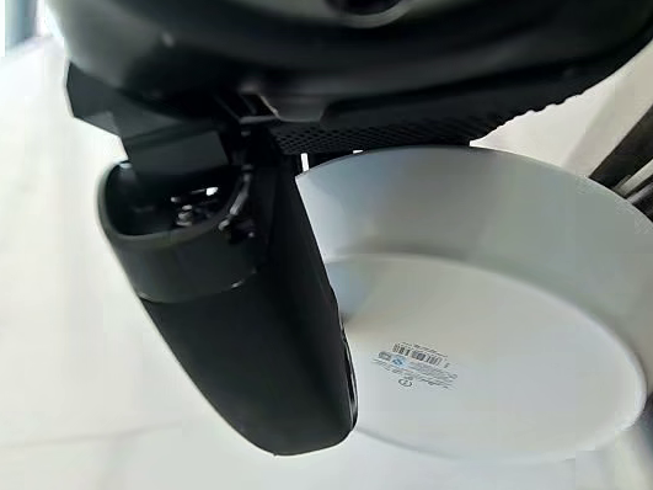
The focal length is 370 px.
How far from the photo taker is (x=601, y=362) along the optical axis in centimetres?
10.4

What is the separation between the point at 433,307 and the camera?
105 millimetres

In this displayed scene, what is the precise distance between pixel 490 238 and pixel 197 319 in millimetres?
71

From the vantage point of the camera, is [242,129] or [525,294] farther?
[525,294]

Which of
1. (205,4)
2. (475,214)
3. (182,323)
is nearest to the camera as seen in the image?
(205,4)

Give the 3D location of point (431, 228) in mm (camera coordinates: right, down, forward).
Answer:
(27, -4, 93)

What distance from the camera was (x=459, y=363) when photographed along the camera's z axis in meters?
0.12

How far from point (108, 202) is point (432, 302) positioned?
0.08m

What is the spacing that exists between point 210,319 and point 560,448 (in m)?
0.15

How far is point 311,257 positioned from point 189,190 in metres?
0.03

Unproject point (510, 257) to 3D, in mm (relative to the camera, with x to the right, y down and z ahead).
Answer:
(46, 3, 91)

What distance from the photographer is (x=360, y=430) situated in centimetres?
17.0

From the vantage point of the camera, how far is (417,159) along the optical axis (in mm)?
94

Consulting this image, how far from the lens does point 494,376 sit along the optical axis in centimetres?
12.1

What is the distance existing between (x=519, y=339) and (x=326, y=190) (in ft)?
0.23

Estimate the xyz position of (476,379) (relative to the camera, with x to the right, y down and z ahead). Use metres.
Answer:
(0.051, 0.046, 0.124)

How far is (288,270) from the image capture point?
0.07m

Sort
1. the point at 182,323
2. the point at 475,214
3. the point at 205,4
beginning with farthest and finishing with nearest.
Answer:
the point at 475,214 > the point at 182,323 > the point at 205,4

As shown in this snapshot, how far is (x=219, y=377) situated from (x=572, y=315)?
88mm

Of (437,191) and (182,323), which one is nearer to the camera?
(182,323)

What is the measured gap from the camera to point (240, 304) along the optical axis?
65mm

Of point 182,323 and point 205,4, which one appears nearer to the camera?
point 205,4

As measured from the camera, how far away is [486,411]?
0.14m
